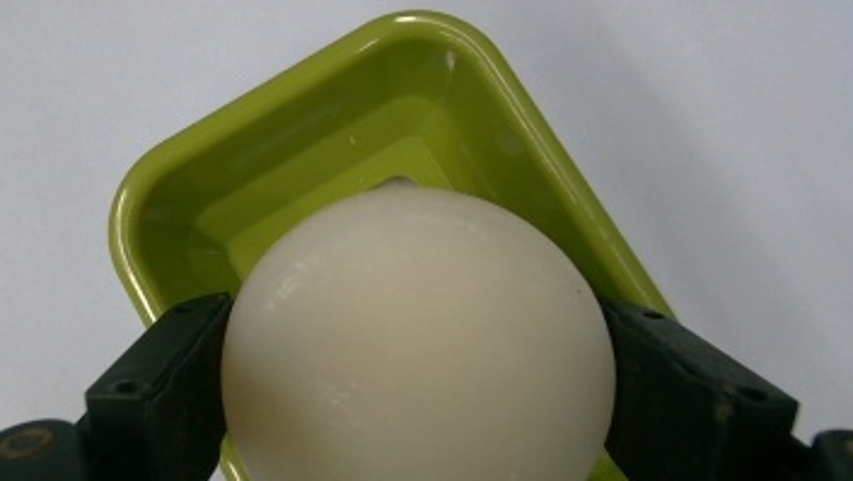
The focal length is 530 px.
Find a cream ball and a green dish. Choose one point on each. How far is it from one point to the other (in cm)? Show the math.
Cream ball: at (419, 356), depth ≈ 7.1 cm
Green dish: at (404, 105), depth ≈ 12.6 cm
Difference in the image plane ≈ 5.3 cm
Depth difference = 12.6 - 7.1 = 5.5 cm
Straight-line distance = sqrt(difference in the image plane^2 + depth difference^2) = sqrt(5.3^2 + 5.5^2) = 7.6 cm
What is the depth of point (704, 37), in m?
0.142
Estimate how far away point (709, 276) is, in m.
0.135
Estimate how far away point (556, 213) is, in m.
0.107
